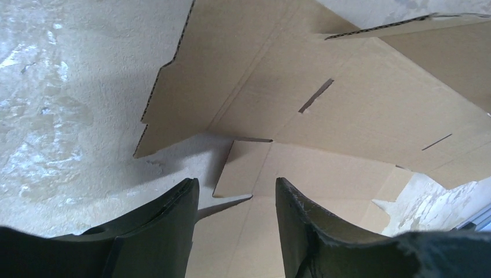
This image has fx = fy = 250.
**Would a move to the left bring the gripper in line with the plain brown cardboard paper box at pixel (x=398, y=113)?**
no

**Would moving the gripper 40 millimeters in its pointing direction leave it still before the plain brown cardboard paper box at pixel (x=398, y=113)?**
yes

